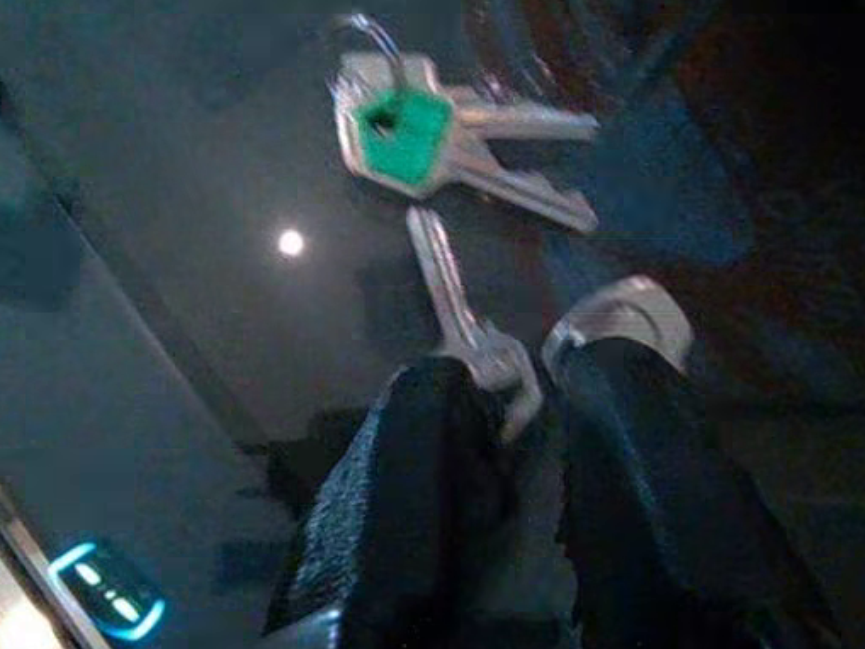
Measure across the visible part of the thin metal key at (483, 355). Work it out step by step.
Real size ≈ 3.7 cm
Opposite edges: (412, 246), (528, 422)
Apparent size = √((528 − 412)² + (422 − 246)²) = 211 px
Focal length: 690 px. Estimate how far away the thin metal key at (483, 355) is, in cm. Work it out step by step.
Distance from the camera = focal length × real size ÷ apparent size = 690 × 3.7 ÷ 211 = 12.1 cm
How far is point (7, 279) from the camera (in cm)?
12.1
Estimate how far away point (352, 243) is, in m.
0.126
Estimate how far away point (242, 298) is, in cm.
12.4
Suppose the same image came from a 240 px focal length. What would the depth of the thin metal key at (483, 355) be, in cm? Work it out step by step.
Distance from the camera = focal length × real size ÷ apparent size = 240 × 3.7 ÷ 211 = 4.2 cm
